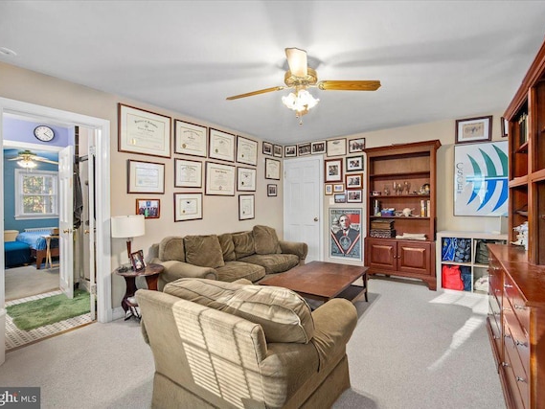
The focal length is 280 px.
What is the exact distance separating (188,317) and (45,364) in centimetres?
186

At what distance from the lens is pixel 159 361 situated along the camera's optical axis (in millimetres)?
1668

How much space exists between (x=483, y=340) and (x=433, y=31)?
8.77ft

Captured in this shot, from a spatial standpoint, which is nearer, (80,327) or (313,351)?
(313,351)

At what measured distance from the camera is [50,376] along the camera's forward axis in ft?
7.05

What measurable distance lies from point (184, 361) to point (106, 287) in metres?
2.12

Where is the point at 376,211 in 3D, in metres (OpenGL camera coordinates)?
(1.78, -0.11, -4.77)

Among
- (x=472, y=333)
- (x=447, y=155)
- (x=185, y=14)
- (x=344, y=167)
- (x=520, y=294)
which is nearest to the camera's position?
(x=520, y=294)

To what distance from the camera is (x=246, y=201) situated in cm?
501

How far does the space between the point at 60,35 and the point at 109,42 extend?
31cm

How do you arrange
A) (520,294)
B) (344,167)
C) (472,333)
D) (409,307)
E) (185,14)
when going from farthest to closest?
1. (344,167)
2. (409,307)
3. (472,333)
4. (185,14)
5. (520,294)

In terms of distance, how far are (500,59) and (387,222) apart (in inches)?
104

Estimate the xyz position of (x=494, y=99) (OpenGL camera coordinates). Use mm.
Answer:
(2642, 1251, -3284)

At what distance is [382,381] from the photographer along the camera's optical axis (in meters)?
2.00

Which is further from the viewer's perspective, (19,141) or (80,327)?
(19,141)

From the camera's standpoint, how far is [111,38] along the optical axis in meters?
2.10

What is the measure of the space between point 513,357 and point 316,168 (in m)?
4.26

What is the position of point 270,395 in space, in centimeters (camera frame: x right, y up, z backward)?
(-1, -80, -119)

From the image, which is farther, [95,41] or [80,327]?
[80,327]

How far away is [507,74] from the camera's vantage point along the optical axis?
263 centimetres

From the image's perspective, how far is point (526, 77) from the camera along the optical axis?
1941 mm

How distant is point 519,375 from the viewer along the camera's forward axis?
4.66 feet

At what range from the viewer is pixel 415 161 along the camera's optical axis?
4503 mm
